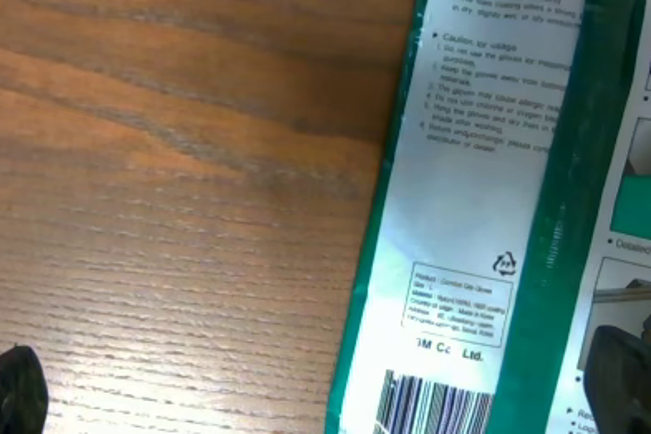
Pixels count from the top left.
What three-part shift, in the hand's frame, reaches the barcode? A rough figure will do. 43 mm right / 71 mm down / 59 mm forward
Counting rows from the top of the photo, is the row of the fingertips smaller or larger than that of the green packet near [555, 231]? larger
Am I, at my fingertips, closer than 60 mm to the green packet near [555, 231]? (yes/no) no
